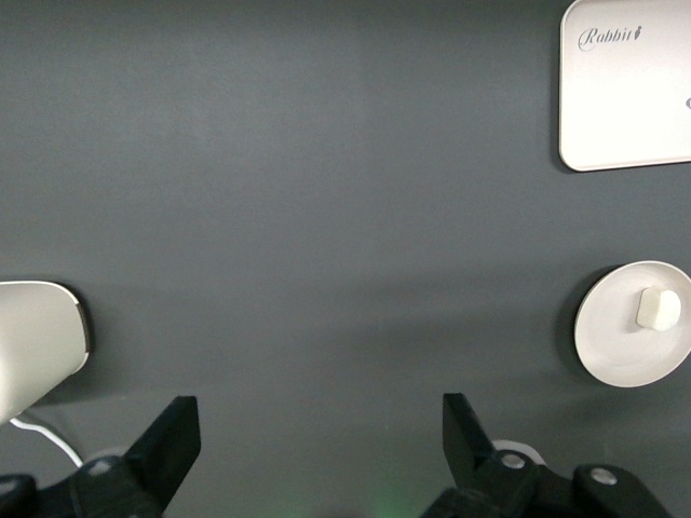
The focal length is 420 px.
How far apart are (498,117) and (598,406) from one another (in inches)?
18.91

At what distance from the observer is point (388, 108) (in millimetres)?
549

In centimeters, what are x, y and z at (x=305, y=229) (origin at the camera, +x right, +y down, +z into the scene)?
(-6.0, -4.7, 57.2)

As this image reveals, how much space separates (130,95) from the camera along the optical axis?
0.52 m

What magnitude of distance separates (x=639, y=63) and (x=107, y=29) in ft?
2.26

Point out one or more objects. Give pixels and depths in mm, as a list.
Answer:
- white appliance (38, 340): 466 mm

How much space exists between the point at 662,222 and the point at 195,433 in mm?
701

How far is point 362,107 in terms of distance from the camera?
1.792ft

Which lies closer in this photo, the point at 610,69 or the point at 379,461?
the point at 610,69

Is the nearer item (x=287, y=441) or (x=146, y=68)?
(x=146, y=68)

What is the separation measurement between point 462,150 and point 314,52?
0.761ft

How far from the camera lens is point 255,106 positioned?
0.54 meters

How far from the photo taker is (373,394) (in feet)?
2.06

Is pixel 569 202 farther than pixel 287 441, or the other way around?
pixel 287 441

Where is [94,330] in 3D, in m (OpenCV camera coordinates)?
(-0.354, 0.093, 0.577)

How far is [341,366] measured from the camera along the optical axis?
2.019ft

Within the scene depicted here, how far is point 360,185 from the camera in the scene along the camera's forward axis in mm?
566

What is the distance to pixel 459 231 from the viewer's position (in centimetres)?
58.9
